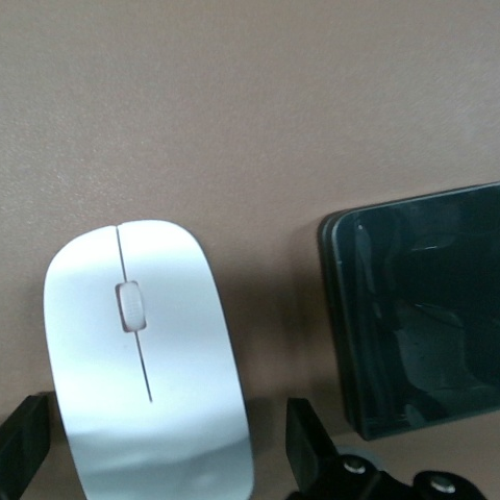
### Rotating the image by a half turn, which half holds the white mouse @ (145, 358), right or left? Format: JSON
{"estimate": "right"}

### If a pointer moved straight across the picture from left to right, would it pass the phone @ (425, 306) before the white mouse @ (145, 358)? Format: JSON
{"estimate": "no"}

